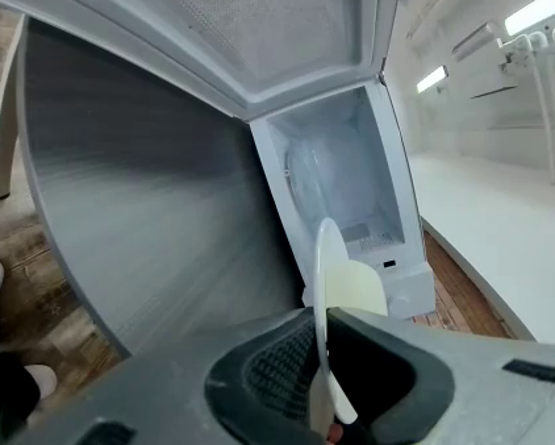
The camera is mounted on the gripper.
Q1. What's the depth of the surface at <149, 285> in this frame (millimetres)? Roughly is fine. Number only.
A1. 142

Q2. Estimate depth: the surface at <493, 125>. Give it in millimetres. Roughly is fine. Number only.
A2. 1462

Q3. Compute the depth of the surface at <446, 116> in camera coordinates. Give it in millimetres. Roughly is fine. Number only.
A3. 2540

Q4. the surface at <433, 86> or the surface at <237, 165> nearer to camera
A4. surface at <237, 165>

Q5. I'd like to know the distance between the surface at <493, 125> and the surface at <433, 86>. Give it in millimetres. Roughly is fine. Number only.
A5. 1508

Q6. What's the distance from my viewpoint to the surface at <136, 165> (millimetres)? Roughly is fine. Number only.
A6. 152

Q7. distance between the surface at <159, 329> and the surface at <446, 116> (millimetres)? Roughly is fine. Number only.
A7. 4459

